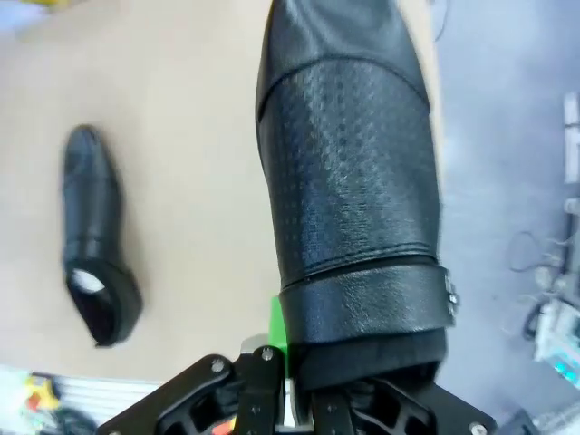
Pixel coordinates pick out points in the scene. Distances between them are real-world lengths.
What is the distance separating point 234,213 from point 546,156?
1.74 m

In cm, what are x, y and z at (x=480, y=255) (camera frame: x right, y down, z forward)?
(93.9, 14.9, 143.3)

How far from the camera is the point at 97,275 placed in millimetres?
308

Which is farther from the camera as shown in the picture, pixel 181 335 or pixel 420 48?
pixel 181 335

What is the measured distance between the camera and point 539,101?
126.5 cm

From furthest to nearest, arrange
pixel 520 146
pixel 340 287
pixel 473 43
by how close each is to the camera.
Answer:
pixel 520 146 > pixel 473 43 > pixel 340 287

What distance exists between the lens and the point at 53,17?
0.30 m

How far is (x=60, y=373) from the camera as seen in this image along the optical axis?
1.453ft

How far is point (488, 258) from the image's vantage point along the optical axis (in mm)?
1443

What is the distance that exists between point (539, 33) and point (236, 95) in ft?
6.09

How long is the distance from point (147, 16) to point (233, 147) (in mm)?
206

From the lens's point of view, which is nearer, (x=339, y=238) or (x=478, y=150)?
(x=339, y=238)

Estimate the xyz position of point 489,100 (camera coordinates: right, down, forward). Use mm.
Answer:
(923, -576, 1250)

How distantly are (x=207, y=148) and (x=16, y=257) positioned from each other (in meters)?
0.36

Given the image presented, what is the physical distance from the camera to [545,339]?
63.56 inches

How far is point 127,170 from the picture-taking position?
1.220 ft

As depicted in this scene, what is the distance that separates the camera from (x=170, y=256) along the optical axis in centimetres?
40.5
